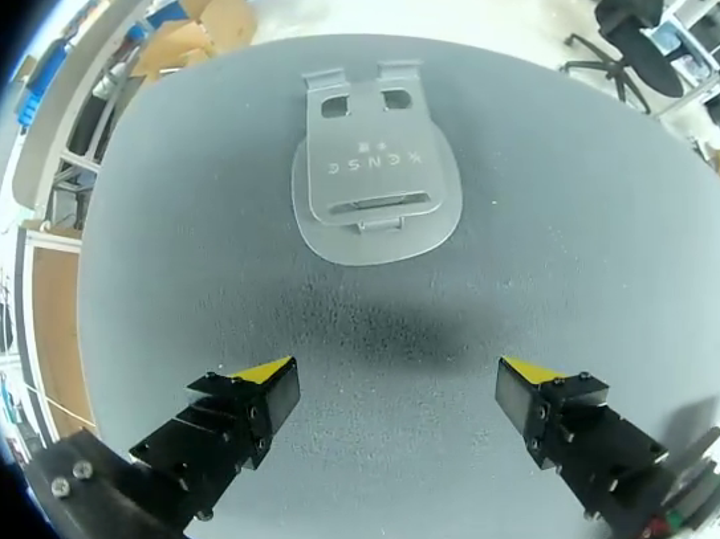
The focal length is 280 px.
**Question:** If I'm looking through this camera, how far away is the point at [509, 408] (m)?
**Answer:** The camera is 0.081 m from the point at [509, 408].

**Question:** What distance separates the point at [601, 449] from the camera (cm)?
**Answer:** Depth: 3.4 cm.

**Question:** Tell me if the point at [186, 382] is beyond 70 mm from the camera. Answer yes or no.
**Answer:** yes

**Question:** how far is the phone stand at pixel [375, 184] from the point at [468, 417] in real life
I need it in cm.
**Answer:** The distance is about 12.6 cm.

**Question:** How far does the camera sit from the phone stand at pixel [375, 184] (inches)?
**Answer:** 4.5 in, roughly.

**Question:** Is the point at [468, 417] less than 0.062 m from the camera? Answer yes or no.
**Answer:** no

